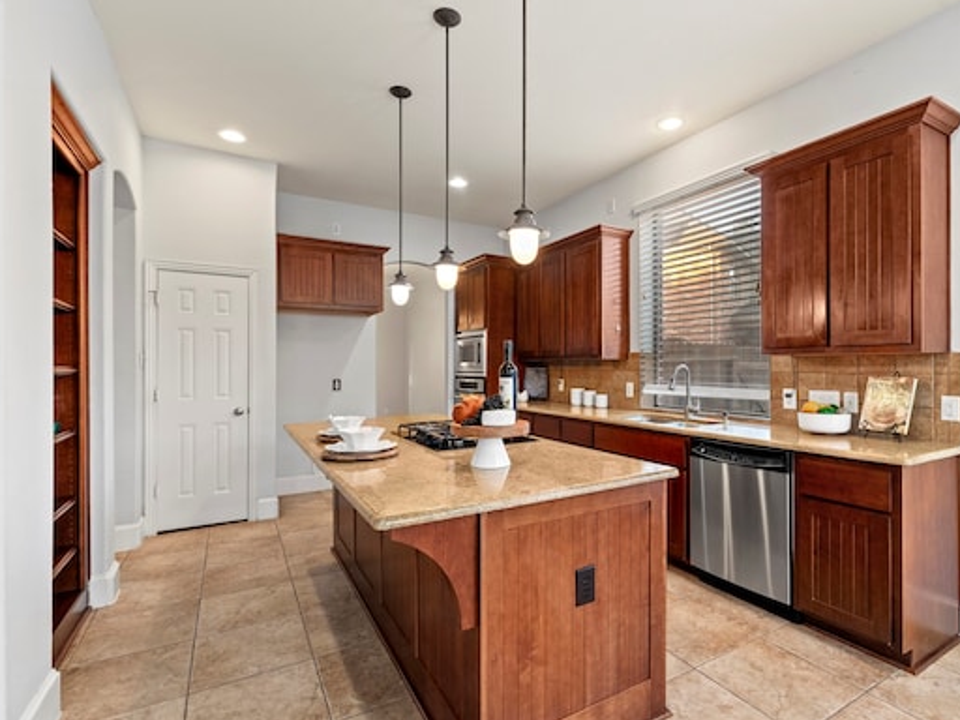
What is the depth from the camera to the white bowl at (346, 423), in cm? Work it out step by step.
Edges: (327, 418), (366, 419)
Real span parallel to the image plane ≈ 17.8 cm
Span in pixels = √((366 - 327)² + (419 - 418)²) = 39 px
Focal length ≈ 530 px
Depth = focal length × real span / span in pixels = 530 × 17.8 / 39 = 241.9 cm
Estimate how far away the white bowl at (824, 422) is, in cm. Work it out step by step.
Edges: (797, 423), (852, 424)
Real span parallel to the image plane ≈ 28.4 cm
Span in pixels = √((852 - 797)² + (424 - 423)²) = 55 px
Depth = focal length × real span / span in pixels = 530 × 28.4 / 55 = 273.7 cm
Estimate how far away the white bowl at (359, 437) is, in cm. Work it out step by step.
Edges: (338, 434), (384, 432)
Real span parallel to the image plane ≈ 18.2 cm
Span in pixels = √((384 - 338)² + (434 - 432)²) = 46 px
Depth = focal length × real span / span in pixels = 530 × 18.2 / 46 = 209.7 cm
